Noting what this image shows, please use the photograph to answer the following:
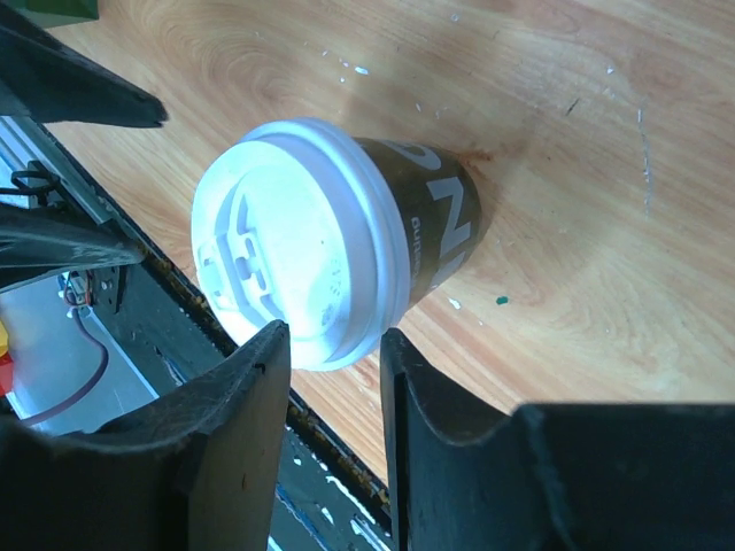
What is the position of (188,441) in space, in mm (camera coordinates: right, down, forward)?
(-23, 21, 63)

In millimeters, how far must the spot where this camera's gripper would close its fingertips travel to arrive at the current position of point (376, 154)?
62

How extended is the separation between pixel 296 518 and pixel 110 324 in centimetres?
28.2

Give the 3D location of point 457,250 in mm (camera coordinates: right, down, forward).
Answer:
(36, -10, 202)

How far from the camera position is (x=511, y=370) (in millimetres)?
237

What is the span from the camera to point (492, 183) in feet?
0.721

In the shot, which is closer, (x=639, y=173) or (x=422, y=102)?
(x=639, y=173)

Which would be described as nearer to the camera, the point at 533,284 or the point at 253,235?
the point at 253,235

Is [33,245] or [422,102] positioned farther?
[422,102]

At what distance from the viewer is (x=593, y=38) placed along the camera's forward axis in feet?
0.597

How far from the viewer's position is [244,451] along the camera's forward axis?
0.295ft

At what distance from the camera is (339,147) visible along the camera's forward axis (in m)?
0.145

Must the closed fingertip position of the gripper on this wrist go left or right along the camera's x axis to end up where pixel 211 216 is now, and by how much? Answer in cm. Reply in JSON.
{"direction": "left", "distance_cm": 4.5}

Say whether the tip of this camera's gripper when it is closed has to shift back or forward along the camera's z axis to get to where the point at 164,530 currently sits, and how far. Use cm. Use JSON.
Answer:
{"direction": "back", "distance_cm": 9.0}

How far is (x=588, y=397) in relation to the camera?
218 mm

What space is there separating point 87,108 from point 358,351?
0.492ft

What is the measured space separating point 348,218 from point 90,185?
1.413ft

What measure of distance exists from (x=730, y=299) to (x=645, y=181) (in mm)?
51

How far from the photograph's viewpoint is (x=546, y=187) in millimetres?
206

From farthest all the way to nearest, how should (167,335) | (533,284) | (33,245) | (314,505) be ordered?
(167,335), (314,505), (533,284), (33,245)

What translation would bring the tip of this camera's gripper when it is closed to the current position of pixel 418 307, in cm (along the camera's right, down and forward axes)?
(3.7, -0.1, 11.3)

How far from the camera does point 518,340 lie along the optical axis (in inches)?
9.10

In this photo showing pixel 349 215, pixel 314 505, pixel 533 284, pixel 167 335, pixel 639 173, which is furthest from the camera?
pixel 167 335

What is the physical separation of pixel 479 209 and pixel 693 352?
0.328 feet

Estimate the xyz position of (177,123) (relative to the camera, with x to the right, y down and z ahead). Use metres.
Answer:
(-0.138, -0.111, 0.353)

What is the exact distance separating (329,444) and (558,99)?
27.1cm

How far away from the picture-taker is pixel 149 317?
1.487 feet
